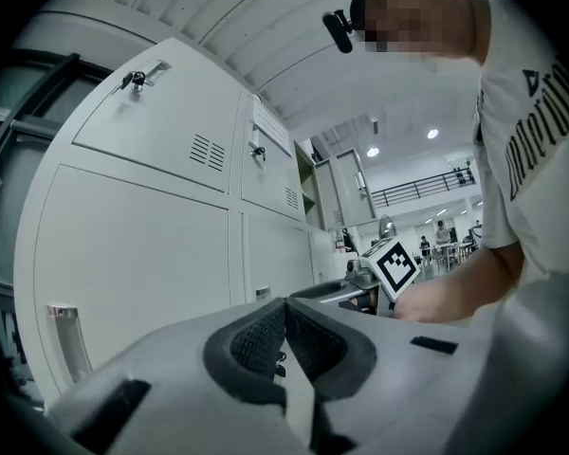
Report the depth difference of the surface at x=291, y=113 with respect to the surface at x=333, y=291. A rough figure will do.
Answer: 1213 millimetres.
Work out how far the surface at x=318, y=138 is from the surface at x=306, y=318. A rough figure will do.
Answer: 4819 millimetres.
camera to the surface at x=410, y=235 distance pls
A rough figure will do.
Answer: 5198 millimetres.
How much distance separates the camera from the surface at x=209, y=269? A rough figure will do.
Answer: 194 millimetres.
